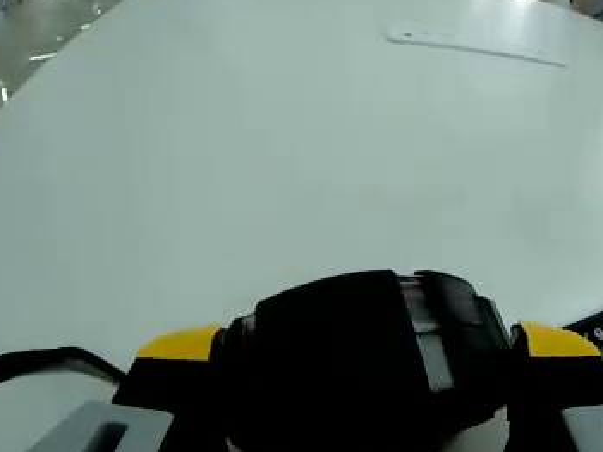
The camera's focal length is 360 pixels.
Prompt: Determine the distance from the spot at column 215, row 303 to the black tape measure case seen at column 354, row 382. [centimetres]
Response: Roughly 11 centimetres in a straight line.

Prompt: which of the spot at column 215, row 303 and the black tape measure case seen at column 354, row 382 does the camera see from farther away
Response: The spot at column 215, row 303 is farther.

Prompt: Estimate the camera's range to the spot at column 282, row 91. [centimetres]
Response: Looks like 31 centimetres.

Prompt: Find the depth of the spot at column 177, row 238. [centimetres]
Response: Somewhere near 20 centimetres.

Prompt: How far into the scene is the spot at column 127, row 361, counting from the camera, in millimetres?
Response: About 150 millimetres from the camera.

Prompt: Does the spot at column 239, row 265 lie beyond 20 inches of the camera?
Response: no

